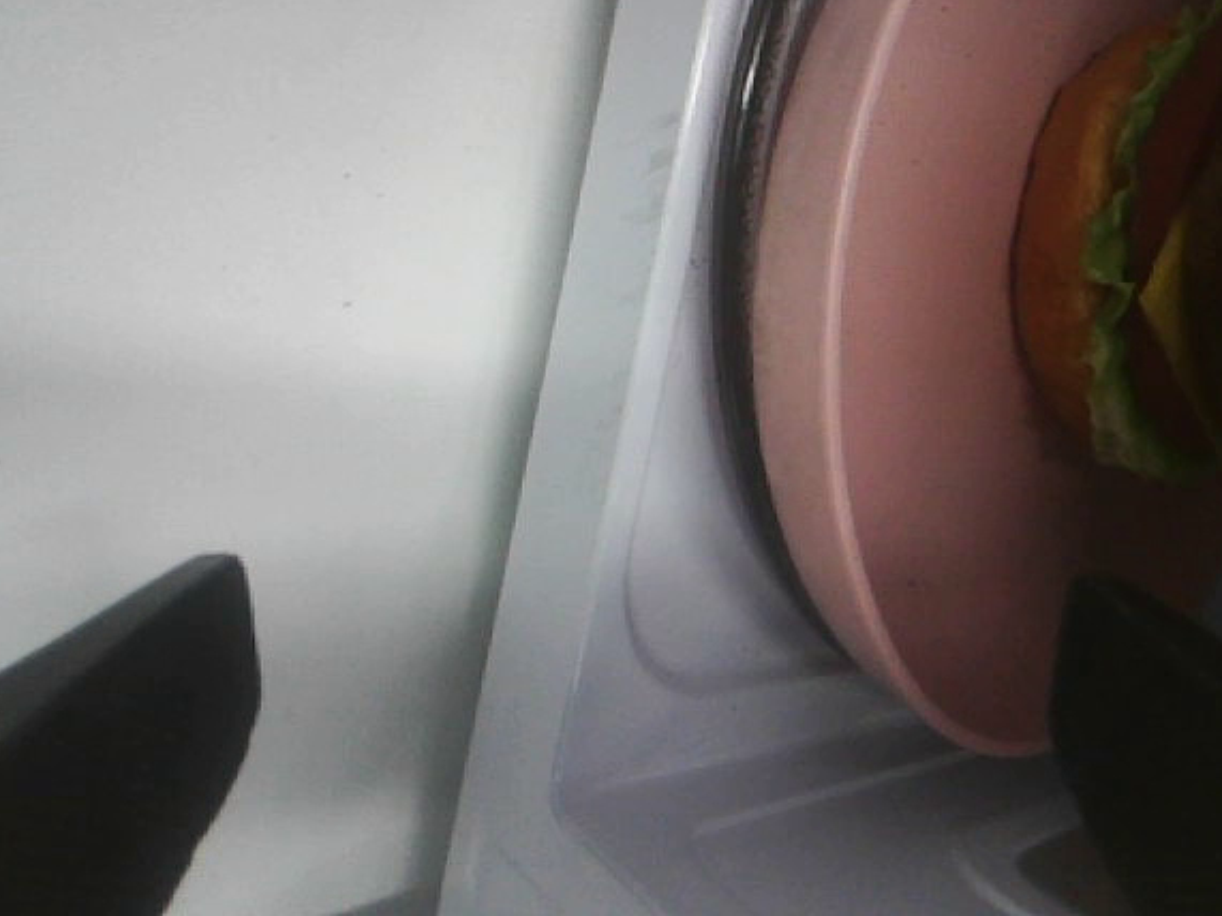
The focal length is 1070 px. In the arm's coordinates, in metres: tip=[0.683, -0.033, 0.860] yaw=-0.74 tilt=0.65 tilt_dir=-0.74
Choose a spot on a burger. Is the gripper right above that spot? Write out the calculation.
Burger: at (1184, 236)
Going straight down, the gripper lands at: (302, 361)
Error right in the image ≈ 0.164 m
Error up in the image ≈ 0.016 m
Image right, in the arm's axes = (cos(yaw), sin(yaw)) = (cos(-0.74), sin(-0.74)) = (0.738, -0.674)
Image up, in the arm's axes = (-sin(yaw), cos(yaw)) = (0.674, 0.738)
Move = error right × image right + error up × image up = 0.164 × (0.738, -0.674) + 0.016 × (0.674, 0.738) = (0.132, -0.099) m
Goal = tip + move = (0.683, -0.033) + (0.132, -0.099) = (0.815, -0.132) m
Distance to move = √(0.132² + (-0.099)²) = 0.165 m
Lined up (within 0.02 m)? 0.165 ≥ 0.02, so no
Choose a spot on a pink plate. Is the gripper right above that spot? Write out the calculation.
Pink plate: at (940, 514)
Going straight down, the gripper lands at: (302, 361)
Error right in the image ≈ 0.137 m
Error up in the image ≈ -0.058 m
Image right, in the arm's axes = (cos(yaw), sin(yaw)) = (cos(-0.74), sin(-0.74)) = (0.738, -0.674)
Image up, in the arm's axes = (-sin(yaw), cos(yaw)) = (0.674, 0.738)
Move = error right × image right + error up × image up = 0.137 × (0.738, -0.674) + (-0.058) × (0.674, 0.738) = (0.062, -0.135) m
Goal = tip + move = (0.683, -0.033) + (0.062, -0.135) = (0.745, -0.168) m
Distance to move = √(0.062² + (-0.135)²) = 0.149 m
Lined up (within 0.02 m)? 0.149 ≥ 0.02, so no
